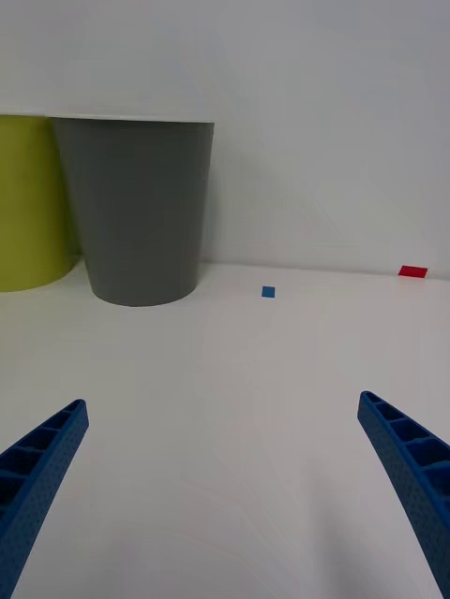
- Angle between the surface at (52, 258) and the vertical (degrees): 4
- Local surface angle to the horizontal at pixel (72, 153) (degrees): 82
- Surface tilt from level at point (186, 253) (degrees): 84
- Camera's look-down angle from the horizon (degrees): 26
